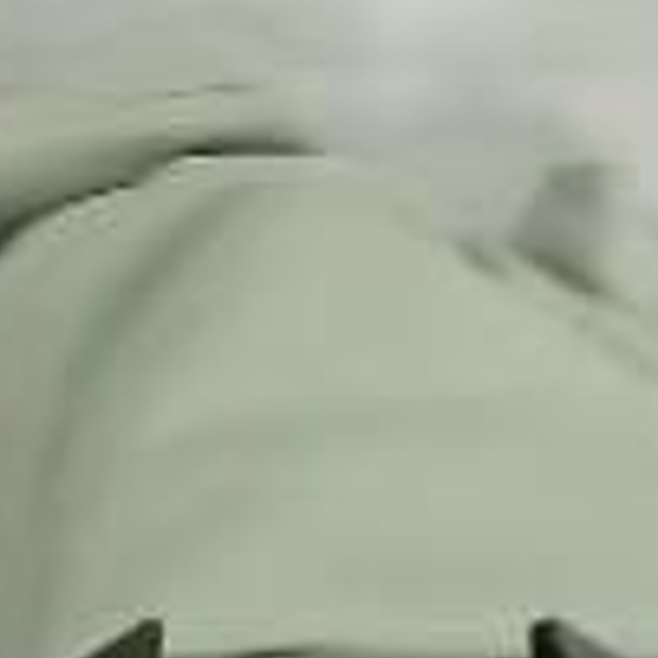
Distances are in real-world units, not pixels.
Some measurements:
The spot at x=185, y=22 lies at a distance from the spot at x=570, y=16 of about 0.098 meters.
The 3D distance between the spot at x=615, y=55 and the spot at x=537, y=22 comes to 0.022 meters.
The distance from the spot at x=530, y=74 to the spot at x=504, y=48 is 0.009 meters.
